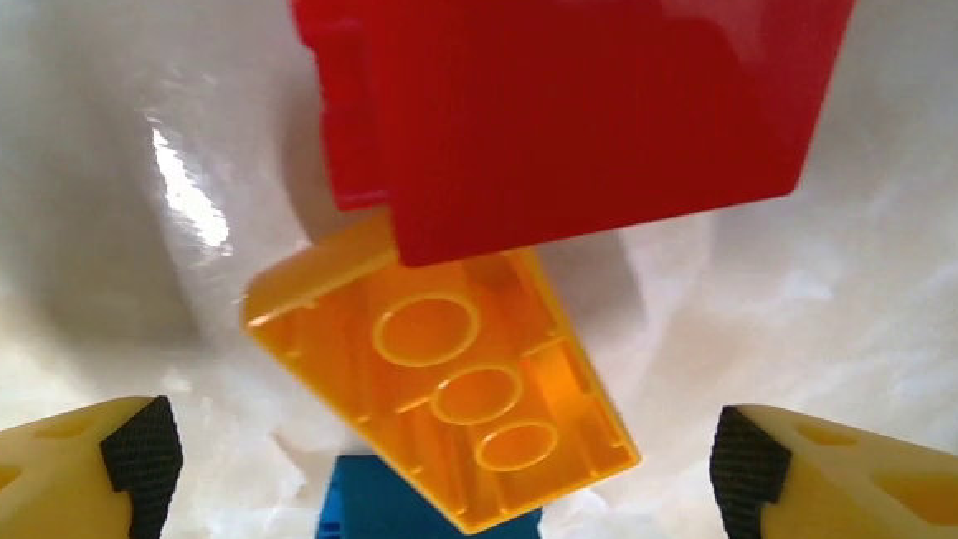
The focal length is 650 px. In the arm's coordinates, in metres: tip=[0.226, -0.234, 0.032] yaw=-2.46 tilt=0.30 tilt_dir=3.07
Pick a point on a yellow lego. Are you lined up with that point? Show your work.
Yellow lego: pixel (453, 362)
Where the gripper would land: (445, 433)
Offset right in the picture ≈ 0.000 m
Offset up in the picture ≈ 0.016 m
Picture right, in the arm's axes = (cos(yaw), sin(yaw)) = (cos(-2.46), sin(-2.46)) = (-0.777, -0.630)
Picture up, in the arm's axes = (-sin(yaw), cos(yaw)) = (0.630, -0.777)
Move = offset right × picture right + offset up × picture up = 0.000 × (-0.777, -0.630) + 0.016 × (0.630, -0.777) = (0.010, -0.012) m
Goal = tip + move = (0.226, -0.234) + (0.010, -0.012) = (0.236, -0.246) m
Distance to move = √(0.010² + (-0.012)²) = 0.016 m
Lined up (within 0.02 m)? 0.016 < 0.02, so yes
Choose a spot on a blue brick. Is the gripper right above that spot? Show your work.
Blue brick: pixel (379, 536)
Where the gripper would land: (445, 433)
Offset right in the picture ≈ -0.011 m
Offset up in the picture ≈ -0.036 m
Picture right, in the arm's axes = (cos(yaw), sin(yaw)) = (cos(-2.46), sin(-2.46)) = (-0.777, -0.630)
Picture up, in the arm's axes = (-sin(yaw), cos(yaw)) = (0.630, -0.777)
Move = offset right × picture right + offset up × picture up = -0.011 × (-0.777, -0.630) + (-0.036) × (0.630, -0.777) = (-0.014, 0.035) m
Goal = tip + move = (0.226, -0.234) + (-0.014, 0.035) = (0.212, -0.199) m
Distance to move = √((-0.014)² + 0.035²) = 0.038 m
Lined up (within 0.02 m)? 0.038 ≥ 0.02, so no
